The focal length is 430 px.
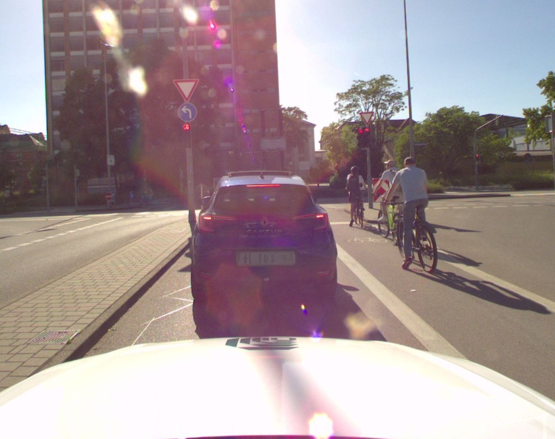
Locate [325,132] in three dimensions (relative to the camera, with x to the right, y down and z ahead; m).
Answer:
(8.45, -15.81, 78.70)

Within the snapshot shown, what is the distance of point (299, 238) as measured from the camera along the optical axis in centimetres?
507

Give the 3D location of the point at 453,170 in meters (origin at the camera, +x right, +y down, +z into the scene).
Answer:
(21.66, -6.15, 54.93)

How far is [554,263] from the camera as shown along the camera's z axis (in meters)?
7.47

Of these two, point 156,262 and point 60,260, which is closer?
point 156,262

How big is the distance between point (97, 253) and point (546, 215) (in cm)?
1302

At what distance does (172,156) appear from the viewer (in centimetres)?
5028

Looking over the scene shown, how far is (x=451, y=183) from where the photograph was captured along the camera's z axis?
45.7 metres

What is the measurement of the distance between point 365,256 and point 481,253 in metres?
2.21

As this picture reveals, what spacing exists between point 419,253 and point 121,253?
5365 mm

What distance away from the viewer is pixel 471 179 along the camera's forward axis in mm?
46032

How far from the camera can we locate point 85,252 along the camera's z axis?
29.8 ft

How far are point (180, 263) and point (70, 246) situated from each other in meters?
4.20

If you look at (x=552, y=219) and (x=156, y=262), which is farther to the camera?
(x=552, y=219)

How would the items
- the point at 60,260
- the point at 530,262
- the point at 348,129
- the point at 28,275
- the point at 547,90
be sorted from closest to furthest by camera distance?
the point at 28,275
the point at 530,262
the point at 60,260
the point at 547,90
the point at 348,129

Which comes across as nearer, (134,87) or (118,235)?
(118,235)

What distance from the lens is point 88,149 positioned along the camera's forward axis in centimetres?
5177

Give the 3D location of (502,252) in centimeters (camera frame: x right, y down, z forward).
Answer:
(417, 58, 846)

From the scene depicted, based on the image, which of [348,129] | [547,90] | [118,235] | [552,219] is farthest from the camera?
[348,129]

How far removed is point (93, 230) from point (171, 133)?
3869 cm

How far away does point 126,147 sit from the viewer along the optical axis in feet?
157

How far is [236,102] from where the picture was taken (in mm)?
77632

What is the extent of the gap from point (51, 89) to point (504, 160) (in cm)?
7363
